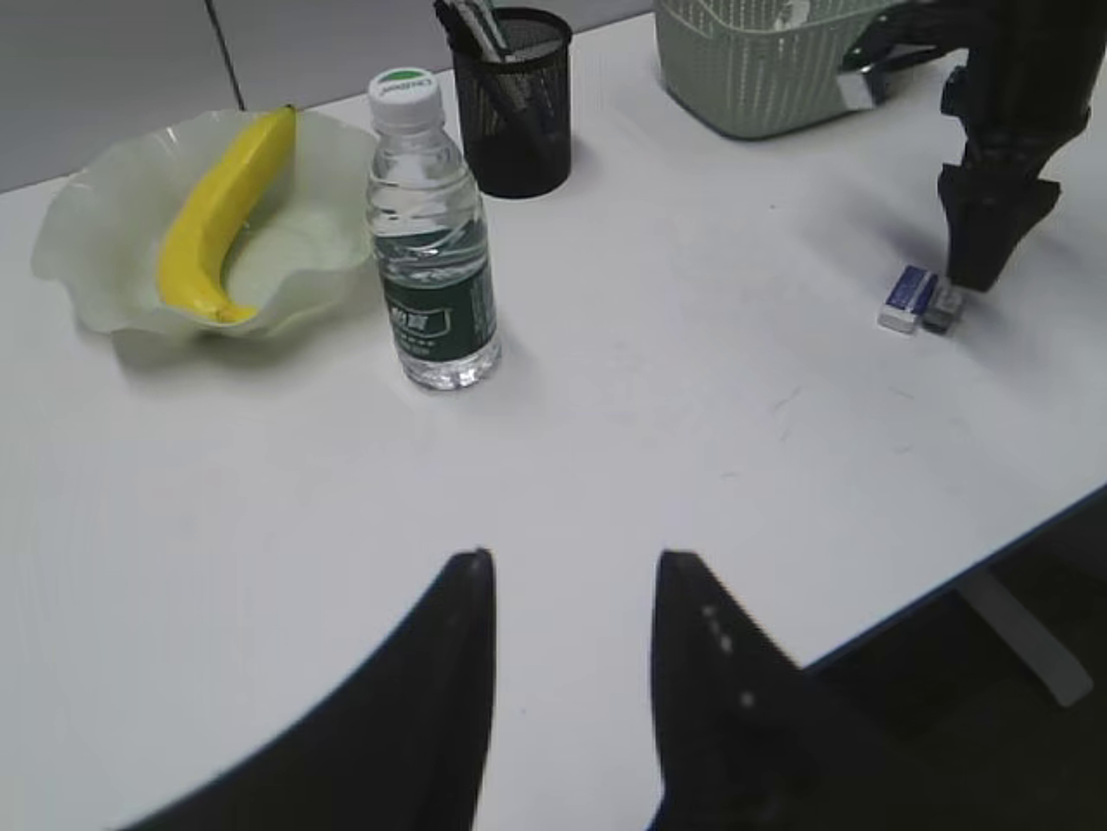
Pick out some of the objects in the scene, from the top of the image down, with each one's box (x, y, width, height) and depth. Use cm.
1. gray plastic basket: [656, 0, 237, 138], 59.3 cm
2. black mesh pen holder: [451, 9, 122, 190], 55.9 cm
3. clear plastic water bottle: [367, 69, 133, 321], 40.0 cm
4. yellow banana: [157, 106, 139, 218], 52.1 cm
5. pale green bowl: [31, 111, 344, 227], 57.5 cm

